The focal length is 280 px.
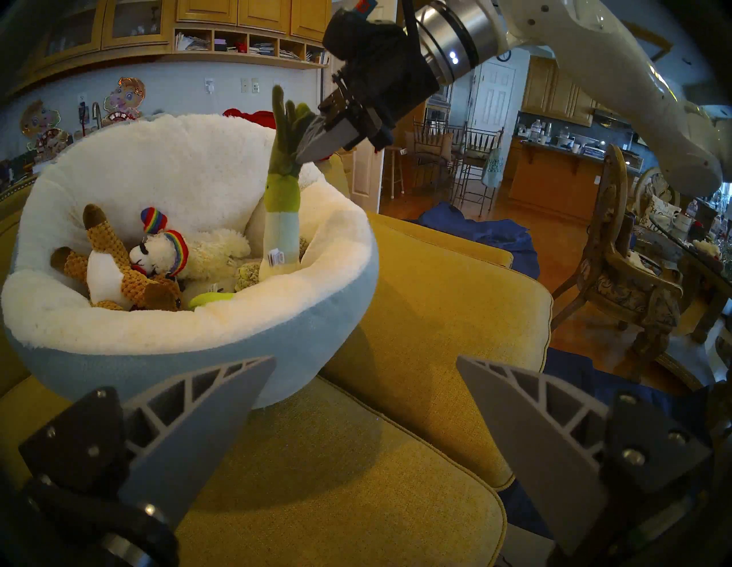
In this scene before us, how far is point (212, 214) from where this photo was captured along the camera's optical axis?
1.290 ft

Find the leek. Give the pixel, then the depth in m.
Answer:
[280,236], 0.320 m

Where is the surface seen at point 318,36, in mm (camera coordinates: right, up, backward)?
(-377, 1993, -1934)

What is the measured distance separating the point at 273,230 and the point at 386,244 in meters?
0.48

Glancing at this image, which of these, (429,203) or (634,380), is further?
(429,203)

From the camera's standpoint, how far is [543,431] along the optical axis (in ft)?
0.20

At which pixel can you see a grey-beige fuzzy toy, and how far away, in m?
[250, 274], 0.373 m

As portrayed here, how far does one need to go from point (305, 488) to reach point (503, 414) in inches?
10.63

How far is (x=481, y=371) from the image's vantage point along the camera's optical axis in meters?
0.09

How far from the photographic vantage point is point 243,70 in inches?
73.77

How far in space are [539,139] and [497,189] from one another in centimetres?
92.8

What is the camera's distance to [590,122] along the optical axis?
4.00 meters

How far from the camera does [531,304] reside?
615mm

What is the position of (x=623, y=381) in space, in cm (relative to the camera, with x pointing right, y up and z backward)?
(137.7, -51.6, -124.3)

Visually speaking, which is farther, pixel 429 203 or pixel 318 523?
pixel 429 203

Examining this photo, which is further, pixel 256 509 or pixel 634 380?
pixel 634 380

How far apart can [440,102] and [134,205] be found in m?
4.19

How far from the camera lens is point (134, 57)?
110.5 cm

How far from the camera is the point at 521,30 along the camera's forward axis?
0.19m
